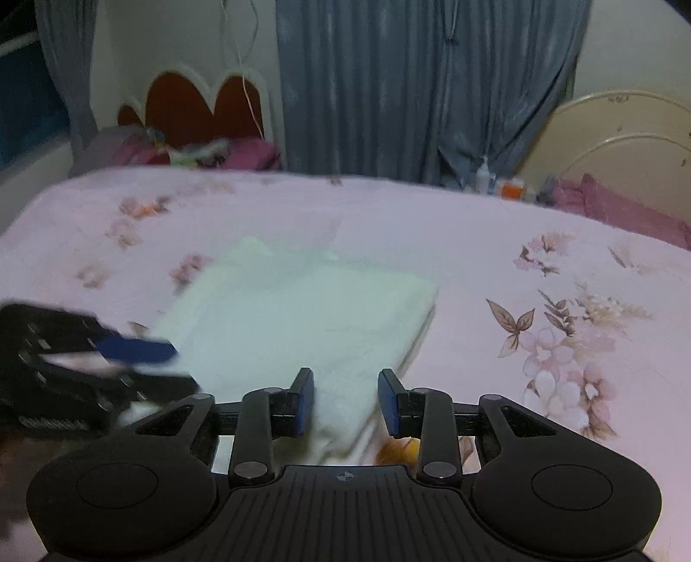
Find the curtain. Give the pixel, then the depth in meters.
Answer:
(410,87), 1.146 meters

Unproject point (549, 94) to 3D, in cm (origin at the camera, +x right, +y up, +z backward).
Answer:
(85.6, 85.5, -93.2)

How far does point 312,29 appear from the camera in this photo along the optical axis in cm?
107.8

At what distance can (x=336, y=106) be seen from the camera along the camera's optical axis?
131.9 cm

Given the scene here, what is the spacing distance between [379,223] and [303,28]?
4.537 feet

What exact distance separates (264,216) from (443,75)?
1186 millimetres

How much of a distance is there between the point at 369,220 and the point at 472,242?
12.4 cm

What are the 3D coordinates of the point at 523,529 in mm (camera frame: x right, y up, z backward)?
(30, -39, -38)

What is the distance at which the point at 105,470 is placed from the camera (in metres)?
0.04

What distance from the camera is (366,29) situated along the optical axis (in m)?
1.03

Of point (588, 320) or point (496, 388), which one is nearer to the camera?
point (496, 388)

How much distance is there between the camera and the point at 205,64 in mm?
1356

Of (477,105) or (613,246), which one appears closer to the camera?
(613,246)

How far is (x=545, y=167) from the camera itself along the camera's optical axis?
1160mm

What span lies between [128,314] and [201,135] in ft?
5.92

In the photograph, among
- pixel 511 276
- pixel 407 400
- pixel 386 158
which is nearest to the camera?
pixel 407 400

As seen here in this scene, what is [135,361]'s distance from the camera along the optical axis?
0.586 feet

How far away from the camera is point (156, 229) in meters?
0.39
